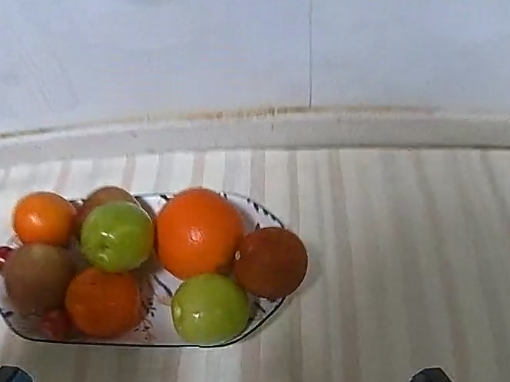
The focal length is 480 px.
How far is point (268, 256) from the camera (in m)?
0.34
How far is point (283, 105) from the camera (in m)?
0.48
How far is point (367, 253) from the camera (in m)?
0.42
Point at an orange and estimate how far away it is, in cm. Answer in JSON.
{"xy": [198, 225], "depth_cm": 36.4}
